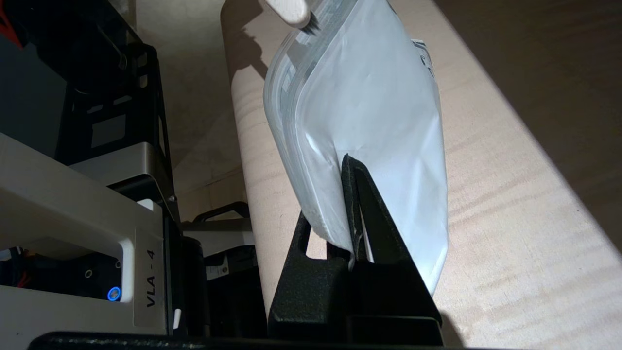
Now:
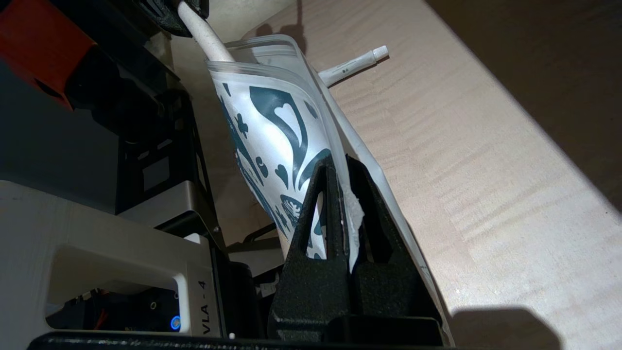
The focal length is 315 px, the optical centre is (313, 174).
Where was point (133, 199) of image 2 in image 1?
[78, 155]
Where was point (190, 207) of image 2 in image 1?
[146, 170]
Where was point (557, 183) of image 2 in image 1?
[537, 179]
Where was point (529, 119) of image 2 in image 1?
[516, 117]
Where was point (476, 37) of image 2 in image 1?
[472, 33]
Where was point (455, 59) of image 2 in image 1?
[450, 51]
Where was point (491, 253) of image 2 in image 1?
[470, 239]
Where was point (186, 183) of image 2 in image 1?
[144, 144]
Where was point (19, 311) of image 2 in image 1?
out of view
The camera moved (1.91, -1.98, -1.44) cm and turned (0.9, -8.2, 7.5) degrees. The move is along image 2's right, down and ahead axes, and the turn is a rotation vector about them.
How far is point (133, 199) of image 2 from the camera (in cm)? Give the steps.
Match in image 1: (78, 155)
Lens distortion: small
With the camera's turn undone = (78, 155) rotated by (-0.9, 8.2, -7.5) degrees = (142, 187)
Parallax in y = 187 - 199 = -12 px
Pixels from centre = 187 - 174 = 13 px
Depth = (focal length * move down - pixels from centre * move ahead) / parallax = (315 * (-1.98) - 13 * (-1.44)) / (-12) = (-623.7 - (-18.72)) / (-12) = -604.98 / (-12) = 50.4 cm
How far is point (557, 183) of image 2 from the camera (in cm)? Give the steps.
Match in image 1: (537, 179)
Lens distortion: small
With the camera's turn undone = (537, 179) rotated by (-0.9, 8.2, -7.5) degrees = (612, 149)
Parallax in x = 612 - 557 = 55 px
Pixels from centre = 612 - 313 = 299 px
Depth = (focal length * move right - pixels from centre * move ahead) / parallax = (315 * 1.91 - 299 * (-1.44)) / 55 = (601.65 - (-430.56)) / 55 = 1032.21 / 55 = 18.8 cm
